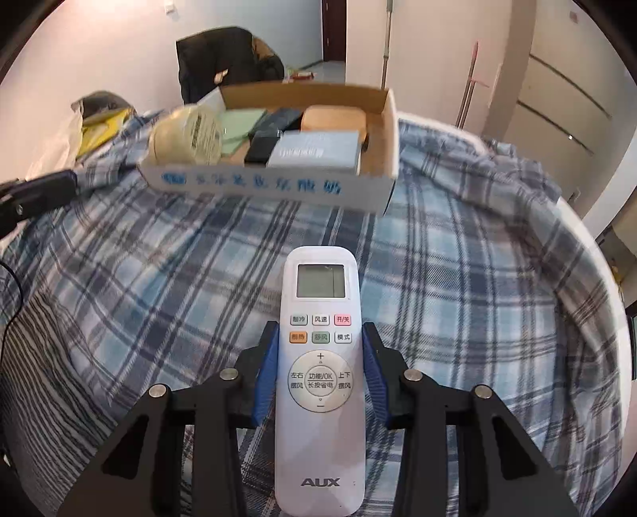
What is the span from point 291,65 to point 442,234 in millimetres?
3564

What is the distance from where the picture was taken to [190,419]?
63 millimetres

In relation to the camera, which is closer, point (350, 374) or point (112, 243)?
point (350, 374)

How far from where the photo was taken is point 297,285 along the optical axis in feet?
0.43

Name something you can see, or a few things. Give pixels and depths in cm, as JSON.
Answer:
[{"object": "white AUX remote control", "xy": [321, 382], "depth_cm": 10.1}, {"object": "box", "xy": [275, 185], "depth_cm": 17.9}, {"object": "blue plaid cloth", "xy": [458, 278], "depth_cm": 15.4}]

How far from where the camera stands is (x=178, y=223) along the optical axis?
186mm

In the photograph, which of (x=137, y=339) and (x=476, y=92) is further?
(x=476, y=92)

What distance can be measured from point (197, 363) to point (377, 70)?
1.64m

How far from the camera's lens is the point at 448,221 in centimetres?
18.2

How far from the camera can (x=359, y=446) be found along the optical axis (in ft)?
0.28

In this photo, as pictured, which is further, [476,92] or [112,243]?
[476,92]

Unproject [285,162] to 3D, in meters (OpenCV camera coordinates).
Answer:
(-0.023, -0.074, 0.162)

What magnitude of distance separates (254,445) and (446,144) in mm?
317

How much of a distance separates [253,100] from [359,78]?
1.38 metres

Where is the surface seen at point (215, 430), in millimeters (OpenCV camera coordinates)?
(-28, 46, 52)

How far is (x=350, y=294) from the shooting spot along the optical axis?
125 millimetres

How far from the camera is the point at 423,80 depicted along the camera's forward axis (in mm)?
1039

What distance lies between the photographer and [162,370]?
0.404 ft
